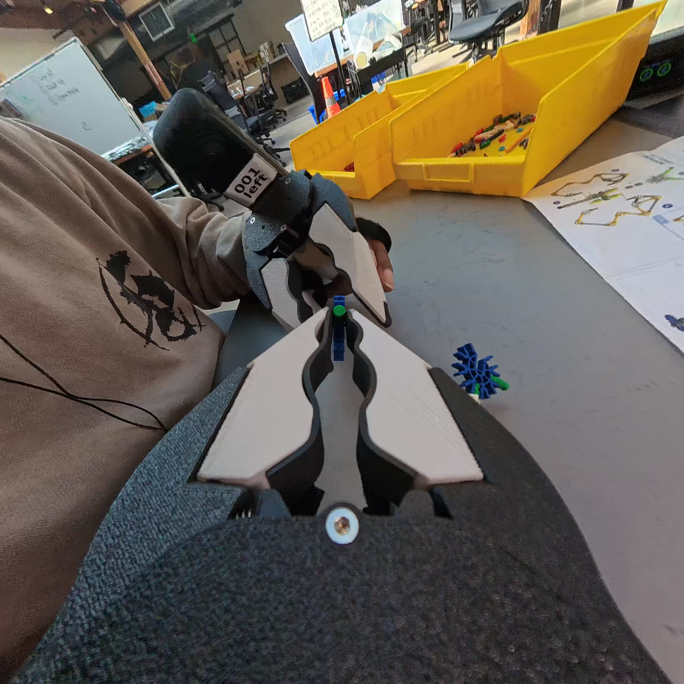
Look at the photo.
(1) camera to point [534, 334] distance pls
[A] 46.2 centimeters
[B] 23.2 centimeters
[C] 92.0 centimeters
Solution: [B]
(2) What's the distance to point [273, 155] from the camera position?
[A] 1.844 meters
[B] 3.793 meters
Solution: [B]
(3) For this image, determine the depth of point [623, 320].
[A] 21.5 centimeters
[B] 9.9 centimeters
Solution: [A]
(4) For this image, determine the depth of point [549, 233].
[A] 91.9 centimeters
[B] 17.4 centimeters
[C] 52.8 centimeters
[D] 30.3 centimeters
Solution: [D]
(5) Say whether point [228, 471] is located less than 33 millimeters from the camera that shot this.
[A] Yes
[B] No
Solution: [B]
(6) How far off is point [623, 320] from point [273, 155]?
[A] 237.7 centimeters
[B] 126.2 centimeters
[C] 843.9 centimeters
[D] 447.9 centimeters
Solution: [D]
